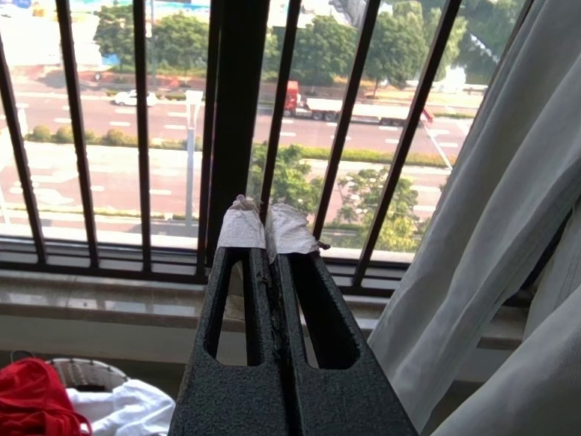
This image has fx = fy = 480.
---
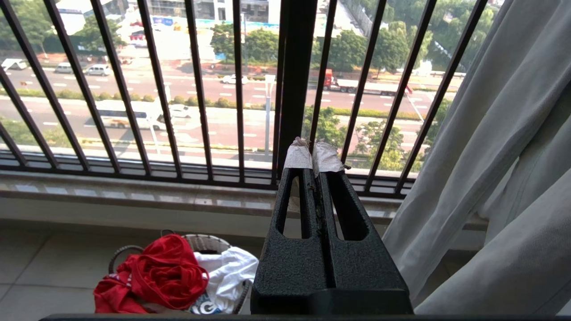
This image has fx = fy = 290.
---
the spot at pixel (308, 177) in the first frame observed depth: 1072 mm
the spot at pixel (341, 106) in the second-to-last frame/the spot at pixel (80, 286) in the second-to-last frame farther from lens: The spot at pixel (80, 286) in the second-to-last frame
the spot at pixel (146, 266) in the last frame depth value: 837 mm
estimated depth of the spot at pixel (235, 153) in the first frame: 1011 mm
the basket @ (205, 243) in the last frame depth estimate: 984 mm
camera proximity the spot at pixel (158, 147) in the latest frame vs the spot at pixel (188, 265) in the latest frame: The spot at pixel (188, 265) in the latest frame
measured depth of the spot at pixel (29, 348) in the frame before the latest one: 1201 mm
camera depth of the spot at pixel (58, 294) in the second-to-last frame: 1117 mm
